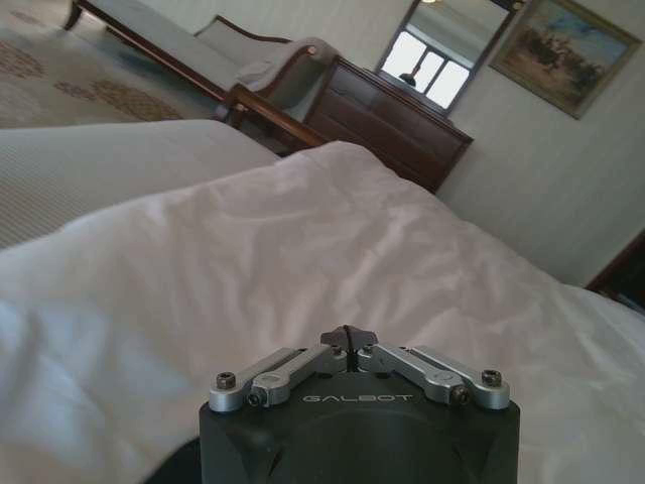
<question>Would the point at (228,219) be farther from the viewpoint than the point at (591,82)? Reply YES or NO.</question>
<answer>NO</answer>
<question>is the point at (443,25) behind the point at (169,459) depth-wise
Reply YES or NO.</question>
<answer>YES</answer>
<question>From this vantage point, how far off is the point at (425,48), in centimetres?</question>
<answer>approx. 300 centimetres</answer>
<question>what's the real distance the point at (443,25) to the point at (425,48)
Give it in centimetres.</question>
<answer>approx. 19 centimetres</answer>
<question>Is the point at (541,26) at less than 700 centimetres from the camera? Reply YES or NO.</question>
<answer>YES</answer>
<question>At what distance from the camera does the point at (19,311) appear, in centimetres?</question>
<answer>approx. 24 centimetres</answer>
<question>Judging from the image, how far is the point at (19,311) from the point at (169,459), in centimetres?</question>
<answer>approx. 13 centimetres</answer>
